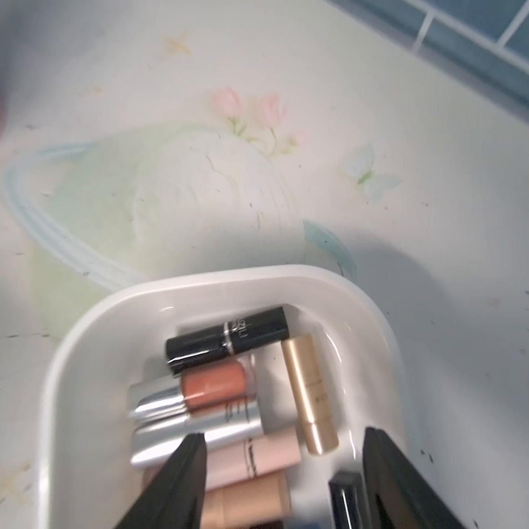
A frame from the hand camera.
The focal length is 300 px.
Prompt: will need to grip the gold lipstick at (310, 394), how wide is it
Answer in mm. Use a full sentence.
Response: The physical width of the gold lipstick at (310, 394) comes out to 20mm.

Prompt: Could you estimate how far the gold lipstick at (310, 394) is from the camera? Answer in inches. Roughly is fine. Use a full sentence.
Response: Looking through the camera, the gold lipstick at (310, 394) is about 7in away.

